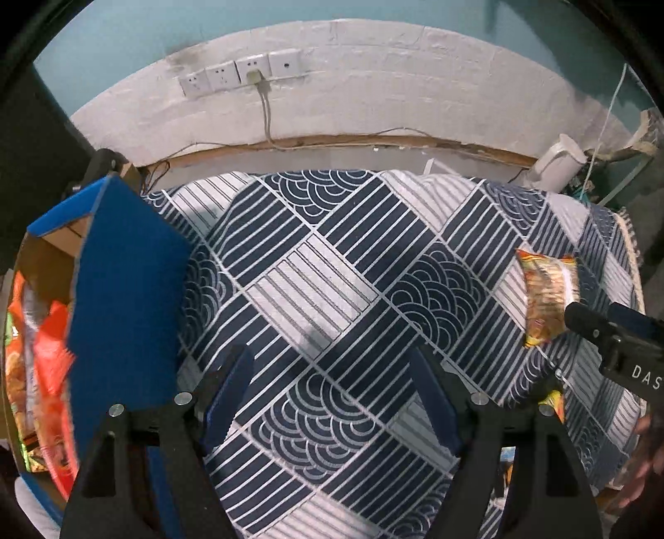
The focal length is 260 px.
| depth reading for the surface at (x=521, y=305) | 0.194m |
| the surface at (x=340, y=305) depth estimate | 0.190m |
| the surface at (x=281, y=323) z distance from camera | 0.181m |
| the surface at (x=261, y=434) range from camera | 0.153m |
